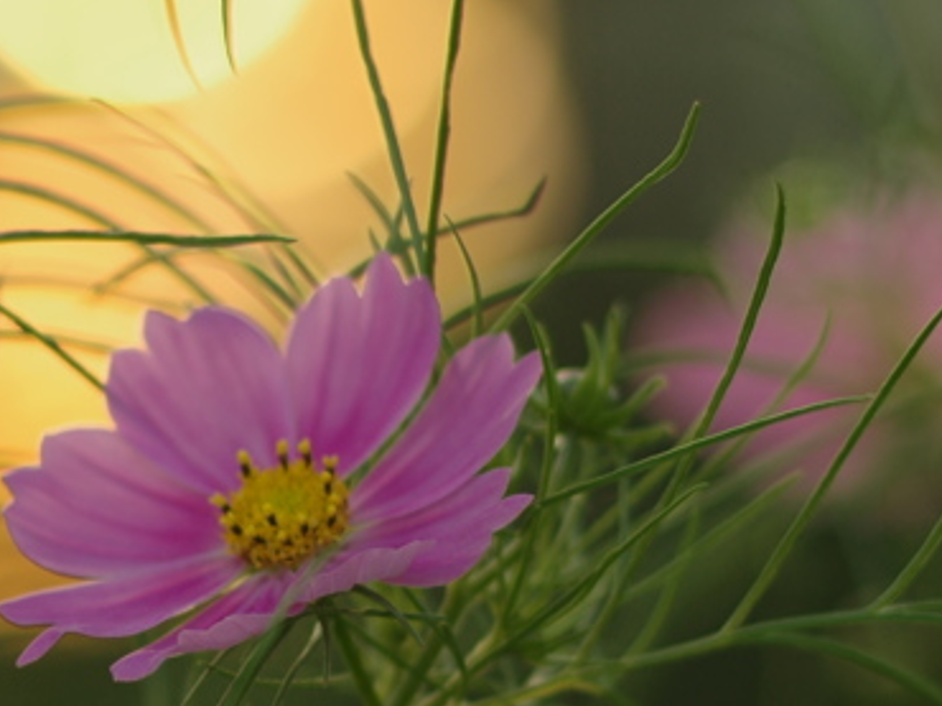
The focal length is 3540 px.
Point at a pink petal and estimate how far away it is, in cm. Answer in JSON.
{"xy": [115, 600], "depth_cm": 44.7}
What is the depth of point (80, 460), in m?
0.457
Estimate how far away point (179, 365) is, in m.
0.451
